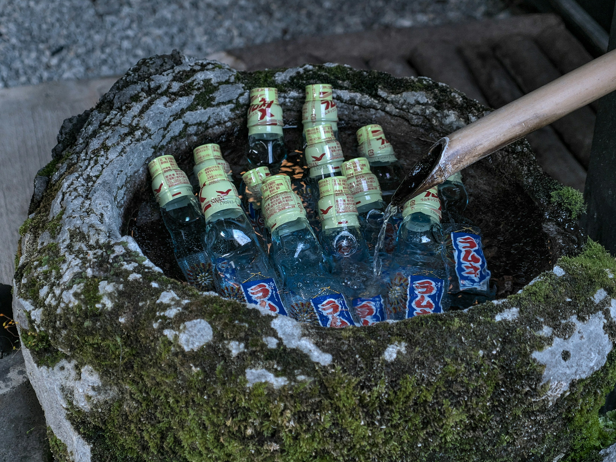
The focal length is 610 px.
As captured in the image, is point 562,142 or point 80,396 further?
point 562,142

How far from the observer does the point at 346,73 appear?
2.49 metres

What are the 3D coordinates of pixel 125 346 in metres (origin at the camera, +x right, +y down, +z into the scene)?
(-0.45, 0.28, 1.51)

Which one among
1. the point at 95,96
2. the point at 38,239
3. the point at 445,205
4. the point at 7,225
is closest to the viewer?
the point at 38,239

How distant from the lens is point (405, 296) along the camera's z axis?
2.04m

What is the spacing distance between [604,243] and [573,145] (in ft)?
3.65

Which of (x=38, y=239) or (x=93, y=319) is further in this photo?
(x=38, y=239)

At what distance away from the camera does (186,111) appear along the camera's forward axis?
7.60 ft

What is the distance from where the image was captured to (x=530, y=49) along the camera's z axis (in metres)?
4.12

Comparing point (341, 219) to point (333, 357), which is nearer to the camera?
point (333, 357)

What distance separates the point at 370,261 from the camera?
7.12ft

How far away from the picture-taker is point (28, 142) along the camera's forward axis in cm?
368

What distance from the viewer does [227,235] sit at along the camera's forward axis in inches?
81.7

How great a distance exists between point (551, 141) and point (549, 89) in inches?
85.4

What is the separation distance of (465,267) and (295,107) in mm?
949

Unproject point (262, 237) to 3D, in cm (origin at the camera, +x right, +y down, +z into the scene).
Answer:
(-16, 3, 223)

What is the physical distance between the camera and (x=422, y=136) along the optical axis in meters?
2.38

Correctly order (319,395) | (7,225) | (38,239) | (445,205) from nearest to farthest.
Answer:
(319,395), (38,239), (445,205), (7,225)

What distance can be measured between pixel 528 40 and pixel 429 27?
2.41ft

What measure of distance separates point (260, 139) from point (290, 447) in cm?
129

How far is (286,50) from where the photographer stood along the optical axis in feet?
14.2

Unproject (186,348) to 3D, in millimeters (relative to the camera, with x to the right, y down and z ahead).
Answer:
(-281, 273, 1430)

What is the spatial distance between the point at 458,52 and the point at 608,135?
75.0 inches
